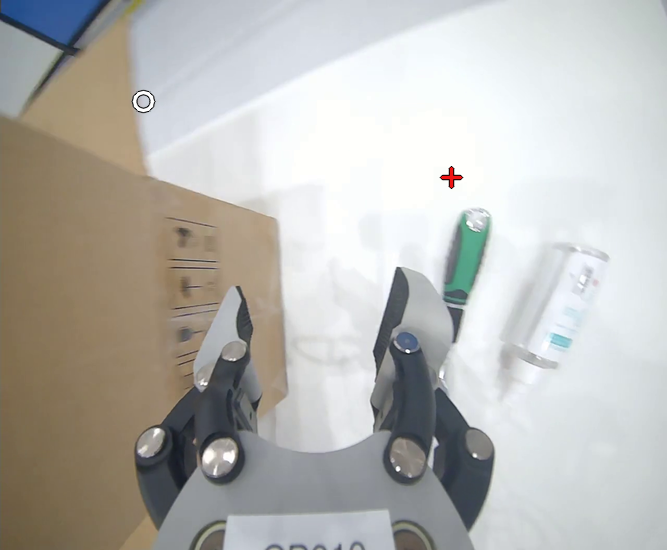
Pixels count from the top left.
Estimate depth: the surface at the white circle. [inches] 59.2
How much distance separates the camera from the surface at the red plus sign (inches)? 9.4
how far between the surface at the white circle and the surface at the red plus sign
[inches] 80.5
